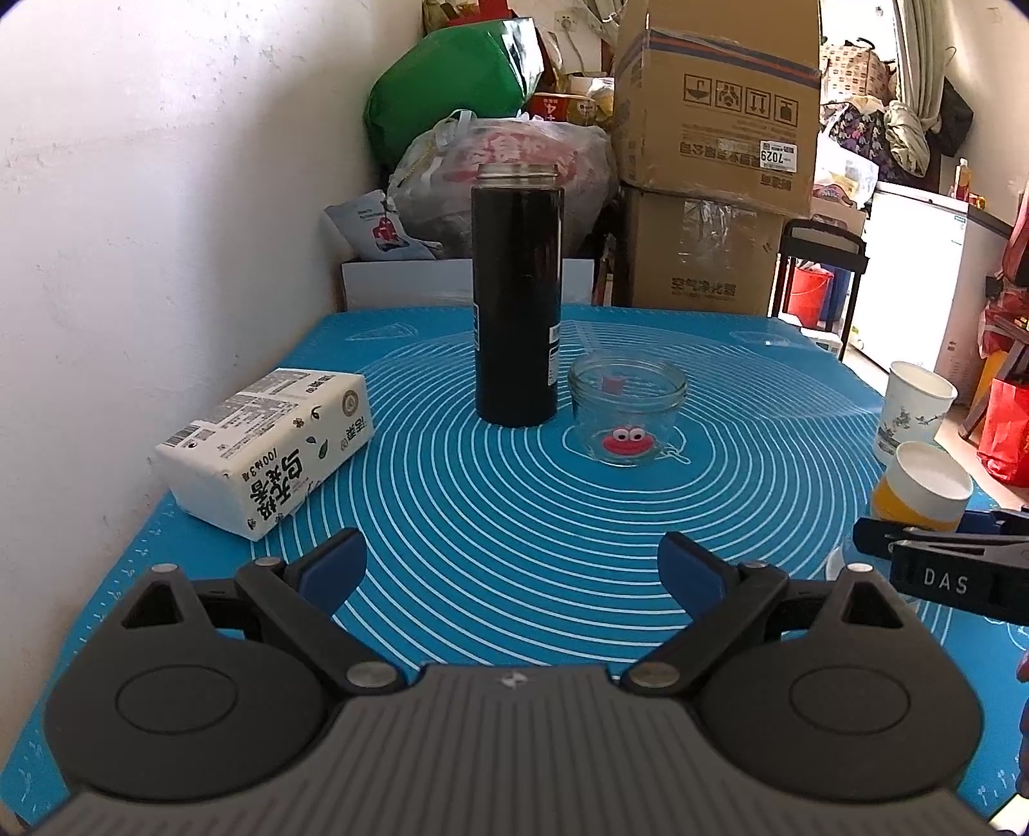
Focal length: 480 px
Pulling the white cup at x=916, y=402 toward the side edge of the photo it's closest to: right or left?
right
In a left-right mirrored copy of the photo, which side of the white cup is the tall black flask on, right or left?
right
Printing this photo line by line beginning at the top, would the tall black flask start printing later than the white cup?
no
